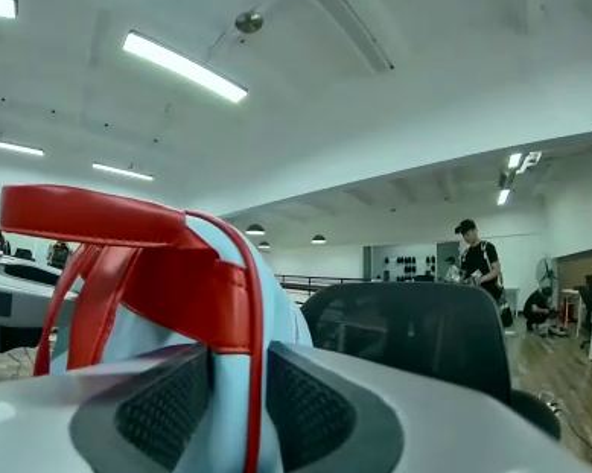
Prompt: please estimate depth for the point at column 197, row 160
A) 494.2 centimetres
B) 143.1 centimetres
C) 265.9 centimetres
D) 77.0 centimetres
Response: A

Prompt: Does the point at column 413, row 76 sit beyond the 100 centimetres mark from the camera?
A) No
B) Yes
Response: B

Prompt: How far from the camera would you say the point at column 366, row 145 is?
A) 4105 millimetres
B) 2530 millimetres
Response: B

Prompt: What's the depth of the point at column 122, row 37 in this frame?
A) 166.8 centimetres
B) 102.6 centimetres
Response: A

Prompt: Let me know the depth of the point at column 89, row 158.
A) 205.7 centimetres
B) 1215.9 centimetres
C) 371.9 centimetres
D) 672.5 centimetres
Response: C

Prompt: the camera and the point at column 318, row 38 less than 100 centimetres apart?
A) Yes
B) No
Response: B

